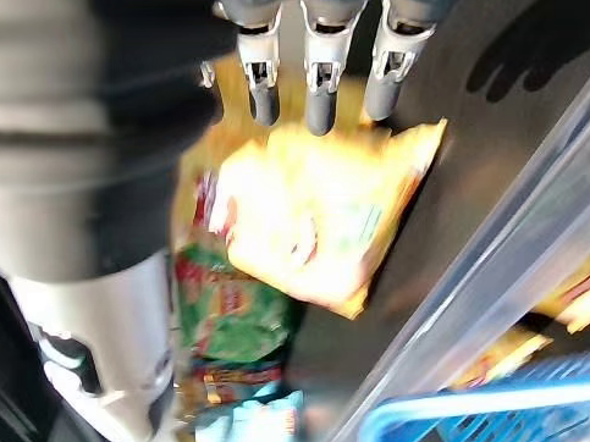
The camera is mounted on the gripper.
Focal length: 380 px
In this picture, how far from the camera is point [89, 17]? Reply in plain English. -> Depth: 43 mm.
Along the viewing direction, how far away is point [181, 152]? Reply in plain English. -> Its depth is about 63 mm.
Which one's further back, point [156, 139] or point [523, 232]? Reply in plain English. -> Point [523, 232] is farther.
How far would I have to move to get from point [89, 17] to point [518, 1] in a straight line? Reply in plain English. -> Just about 217 mm.
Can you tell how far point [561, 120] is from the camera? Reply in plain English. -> Around 185 mm.
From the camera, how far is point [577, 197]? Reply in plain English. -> Close to 186 mm.
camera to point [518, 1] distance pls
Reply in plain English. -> About 195 mm.
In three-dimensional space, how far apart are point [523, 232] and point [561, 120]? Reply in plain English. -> approx 57 mm
